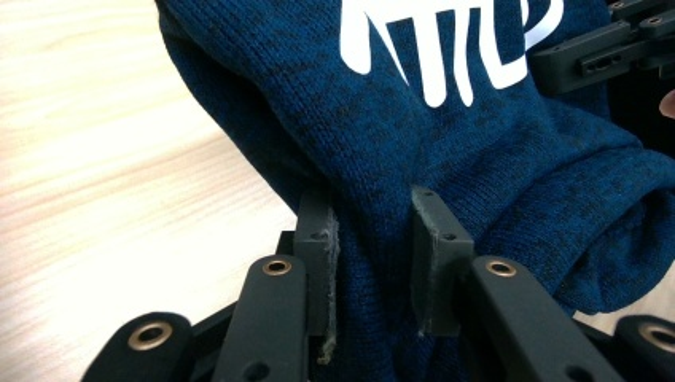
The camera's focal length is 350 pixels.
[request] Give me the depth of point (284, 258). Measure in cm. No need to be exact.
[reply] 7 cm.
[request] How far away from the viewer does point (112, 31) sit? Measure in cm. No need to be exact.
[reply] 29 cm.
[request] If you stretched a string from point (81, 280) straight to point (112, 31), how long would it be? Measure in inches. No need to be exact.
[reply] 9 in.
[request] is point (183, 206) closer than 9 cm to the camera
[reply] No.
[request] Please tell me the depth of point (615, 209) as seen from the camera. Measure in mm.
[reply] 115 mm.
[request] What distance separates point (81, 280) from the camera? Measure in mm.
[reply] 185 mm.
